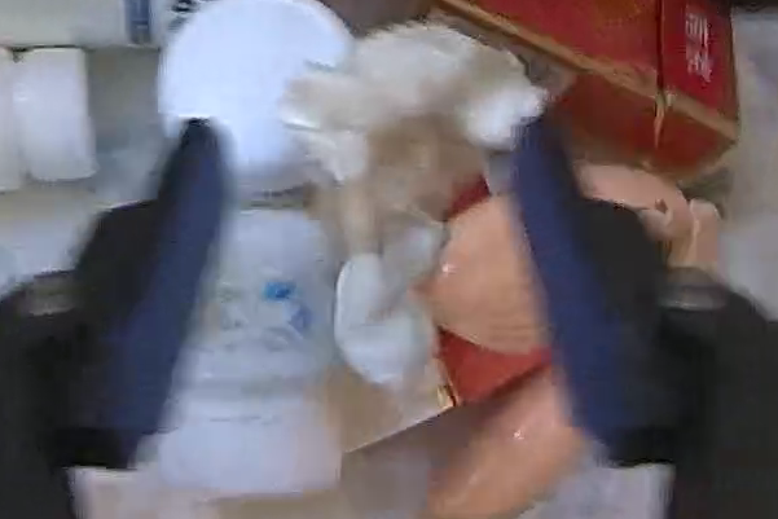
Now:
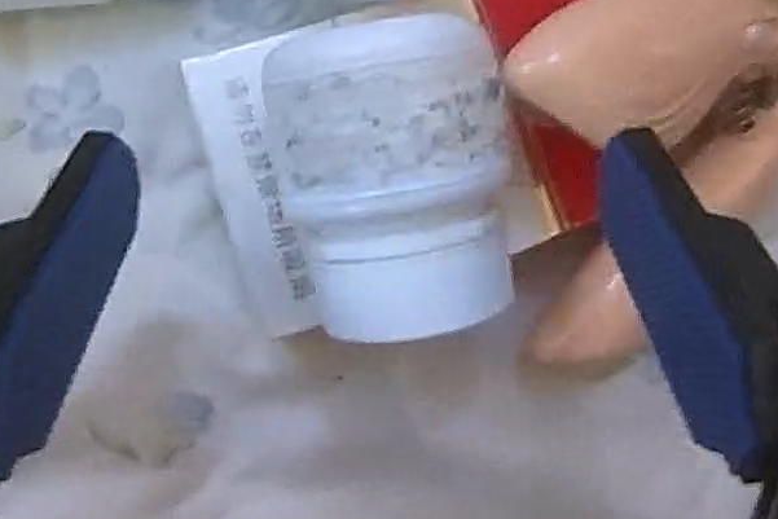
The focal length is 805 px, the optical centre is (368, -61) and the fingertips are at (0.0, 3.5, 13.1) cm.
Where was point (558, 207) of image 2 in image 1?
[449, 385]
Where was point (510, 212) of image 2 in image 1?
[405, 392]
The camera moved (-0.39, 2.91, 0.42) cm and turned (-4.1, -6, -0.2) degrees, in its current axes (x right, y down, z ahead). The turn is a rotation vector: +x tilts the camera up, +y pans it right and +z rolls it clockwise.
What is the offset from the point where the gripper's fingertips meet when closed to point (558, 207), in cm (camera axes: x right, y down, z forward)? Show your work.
Same point in image 1: (449, 385)
Lens distortion: too large to triangulate
Depth ~ 14.7 cm
Right of the camera ~ 3.7 cm
Down from the camera ~ 5.2 cm
Offset = (right, down, depth) - fingertips = (3.7, 5.2, 14.7) - (0.0, 3.5, 13.1) = (3.7, 1.7, 1.6) cm
Between the fingers? no
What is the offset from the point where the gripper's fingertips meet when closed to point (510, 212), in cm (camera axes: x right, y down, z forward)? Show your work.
Same point in image 1: (405, 392)
Lens distortion: too large to triangulate
Depth ~ 14.7 cm
Right of the camera ~ 2.7 cm
Down from the camera ~ 5.3 cm
Offset = (right, down, depth) - fingertips = (2.7, 5.3, 14.7) - (0.0, 3.5, 13.1) = (2.7, 1.8, 1.6) cm
Between the fingers? no
